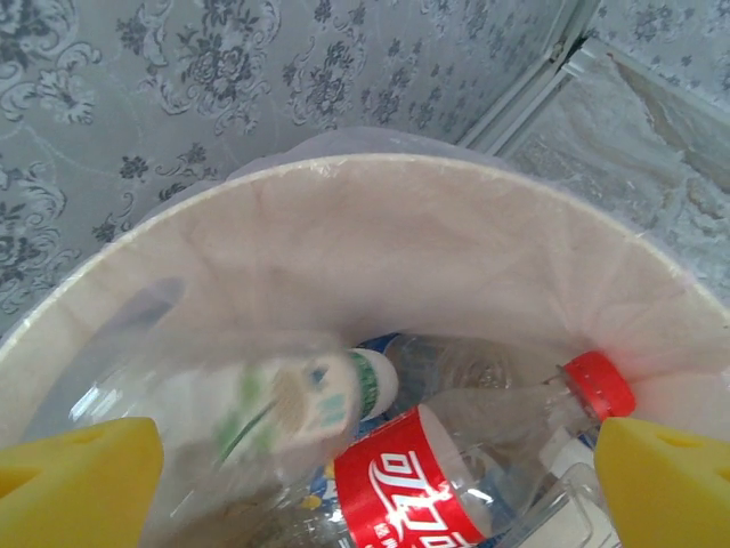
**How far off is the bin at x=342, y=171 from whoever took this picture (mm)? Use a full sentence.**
The range from the camera to the bin at x=342, y=171 is 159 millimeters.

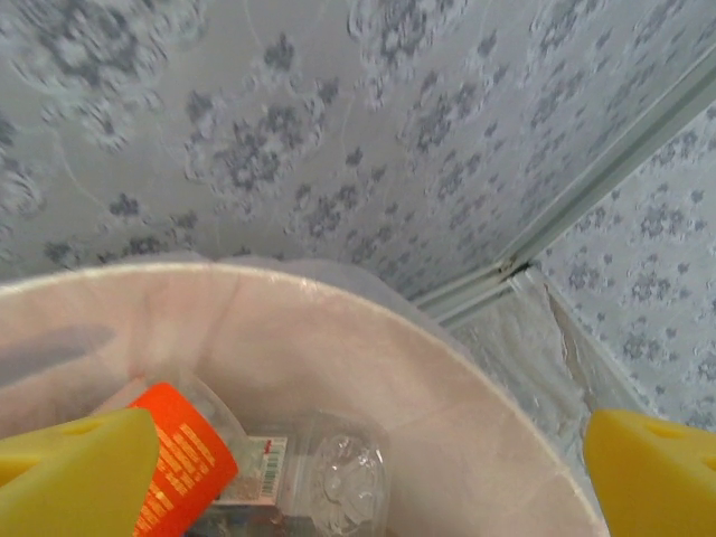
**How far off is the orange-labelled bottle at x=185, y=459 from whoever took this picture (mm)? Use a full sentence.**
The range from the camera to the orange-labelled bottle at x=185, y=459 is 155 millimeters.

